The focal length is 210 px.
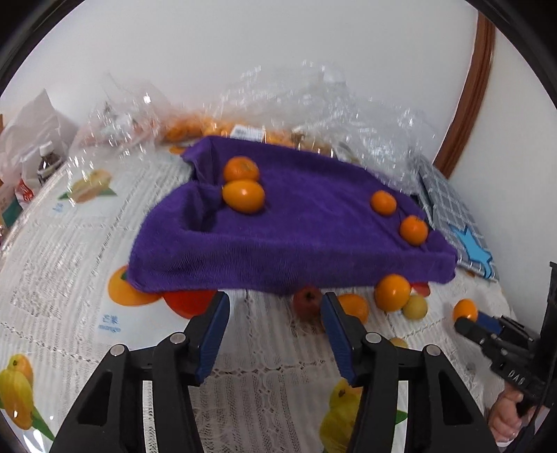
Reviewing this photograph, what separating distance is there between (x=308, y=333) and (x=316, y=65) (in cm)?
38.0

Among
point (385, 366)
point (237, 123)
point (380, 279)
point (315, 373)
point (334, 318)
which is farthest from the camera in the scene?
point (237, 123)

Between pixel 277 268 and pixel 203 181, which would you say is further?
pixel 203 181

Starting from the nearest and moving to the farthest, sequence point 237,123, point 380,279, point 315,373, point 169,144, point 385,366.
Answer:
point 385,366 < point 315,373 < point 380,279 < point 169,144 < point 237,123

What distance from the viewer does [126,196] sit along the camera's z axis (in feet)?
0.62

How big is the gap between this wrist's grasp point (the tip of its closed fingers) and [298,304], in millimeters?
23

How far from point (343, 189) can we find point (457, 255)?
0.20m

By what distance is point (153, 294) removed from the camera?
0.13 metres

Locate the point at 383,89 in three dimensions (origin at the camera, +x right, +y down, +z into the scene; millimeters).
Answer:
(273, -386, 388)

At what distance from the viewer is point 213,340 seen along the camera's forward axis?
83 mm

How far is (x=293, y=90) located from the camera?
34.5 cm

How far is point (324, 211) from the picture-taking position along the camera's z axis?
25.4cm

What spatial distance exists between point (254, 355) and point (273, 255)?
0.07m

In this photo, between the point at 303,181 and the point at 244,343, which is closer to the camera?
the point at 244,343

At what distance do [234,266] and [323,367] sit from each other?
9.3 centimetres

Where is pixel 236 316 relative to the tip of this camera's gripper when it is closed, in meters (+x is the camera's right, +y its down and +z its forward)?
(-0.026, 0.016, 0.009)

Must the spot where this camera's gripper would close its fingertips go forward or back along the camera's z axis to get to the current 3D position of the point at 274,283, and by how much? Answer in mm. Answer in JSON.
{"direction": "forward", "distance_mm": 26}

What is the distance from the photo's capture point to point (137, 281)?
0.405 feet

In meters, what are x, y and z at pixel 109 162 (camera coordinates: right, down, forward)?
(-0.218, -0.105, 0.206)

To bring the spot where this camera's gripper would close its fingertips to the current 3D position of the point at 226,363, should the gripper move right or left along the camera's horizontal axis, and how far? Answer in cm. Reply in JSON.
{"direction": "left", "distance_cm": 2.9}

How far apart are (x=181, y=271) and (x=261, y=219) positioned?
0.10 meters

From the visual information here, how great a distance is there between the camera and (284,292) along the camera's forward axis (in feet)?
0.53

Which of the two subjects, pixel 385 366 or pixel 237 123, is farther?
pixel 237 123

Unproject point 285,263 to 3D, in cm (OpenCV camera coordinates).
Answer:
(0.7, 1.5, 14.9)

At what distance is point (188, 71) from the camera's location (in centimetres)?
30.7

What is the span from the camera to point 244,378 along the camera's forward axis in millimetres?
108

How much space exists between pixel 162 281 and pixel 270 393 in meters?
0.10
